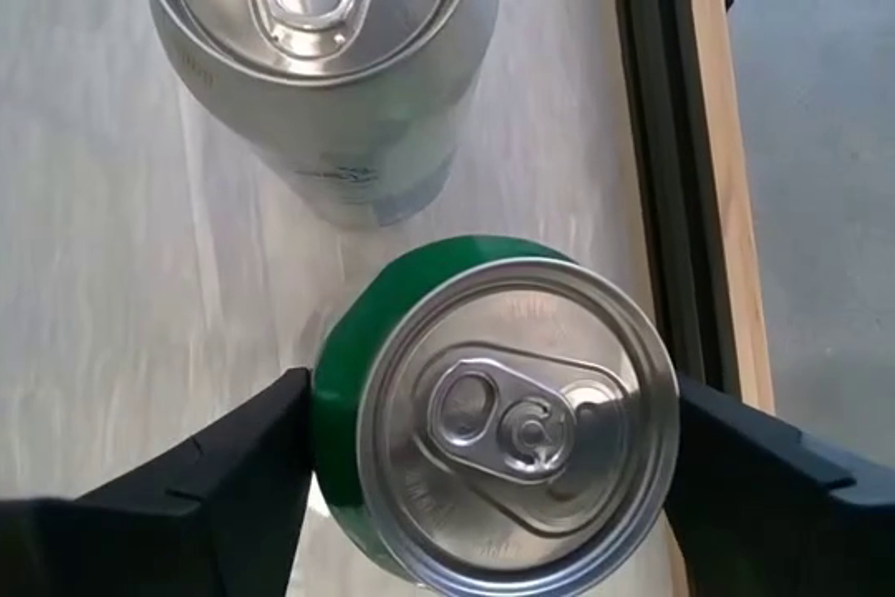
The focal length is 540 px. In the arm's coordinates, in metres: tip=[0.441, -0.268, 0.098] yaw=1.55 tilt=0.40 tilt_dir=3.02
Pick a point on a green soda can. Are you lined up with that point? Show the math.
Green soda can: pixel (503, 433)
Where the gripper would land: (479, 391)
Offset right in the picture ≈ -0.001 m
Offset up in the picture ≈ -0.002 m
Picture right, in the arm's axes = (cos(yaw), sin(yaw)) = (cos(1.55), sin(1.55)) = (0.021, 1.000)
Picture up, in the arm's axes = (-sin(yaw), cos(yaw)) = (-1.000, 0.021)
Move = offset right * picture right + offset up * picture up = -0.001 * (0.021, 1.000) + (-0.002) * (-1.000, 0.021) = (0.002, -0.001) m
Target = tip + move = (0.441, -0.268) + (0.002, -0.001) = (0.443, -0.269) m
Distance to move = sqrt(0.002^2 + (-0.001)^2) = 0.002 m
Lined up (within 0.02 m)? 0.002 < 0.02, so yes
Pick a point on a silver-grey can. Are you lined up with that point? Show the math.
Silver-grey can: pixel (330, 83)
Where the gripper would land: (479, 391)
Offset right in the picture ≈ -0.028 m
Offset up in the picture ≈ 0.055 m
Picture right, in the arm's axes = (cos(yaw), sin(yaw)) = (cos(1.55), sin(1.55)) = (0.021, 1.000)
Picture up, in the arm's axes = (-sin(yaw), cos(yaw)) = (-1.000, 0.021)
Move = offset right * picture right + offset up * picture up = -0.028 * (0.021, 1.000) + 0.055 * (-1.000, 0.021) = (-0.056, -0.027) m
Target = tip + move = (0.441, -0.268) + (-0.056, -0.027) = (0.385, -0.295) m
Distance to move = sqrt((-0.056)^2 + (-0.027)^2) = 0.062 m
Lined up (within 0.02 m)? 0.062 >= 0.02, so no
